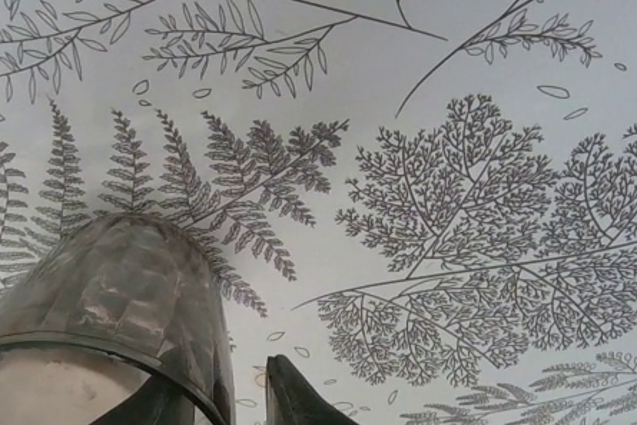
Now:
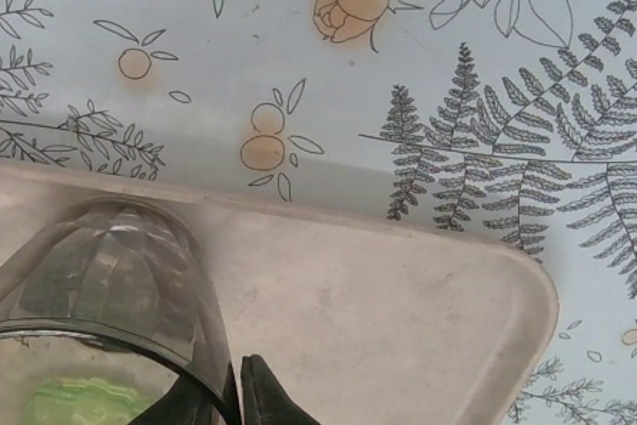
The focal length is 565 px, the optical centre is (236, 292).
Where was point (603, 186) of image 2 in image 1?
hidden
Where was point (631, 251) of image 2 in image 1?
hidden
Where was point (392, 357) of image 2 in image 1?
out of view
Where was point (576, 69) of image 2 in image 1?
[8, 212]
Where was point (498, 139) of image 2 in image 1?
[0, 276]
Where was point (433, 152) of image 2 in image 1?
out of view
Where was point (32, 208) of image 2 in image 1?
out of view
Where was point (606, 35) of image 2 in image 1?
[5, 183]
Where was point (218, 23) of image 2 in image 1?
out of view
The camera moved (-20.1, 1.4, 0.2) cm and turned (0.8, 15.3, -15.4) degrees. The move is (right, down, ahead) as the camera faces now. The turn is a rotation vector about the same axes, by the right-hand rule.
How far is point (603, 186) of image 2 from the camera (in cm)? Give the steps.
Same point in image 1: hidden, so can't triangulate
Estimated depth ≈ 17.3 cm
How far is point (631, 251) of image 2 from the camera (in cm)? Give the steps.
Same point in image 1: hidden, so can't triangulate
Estimated depth ≈ 18.6 cm
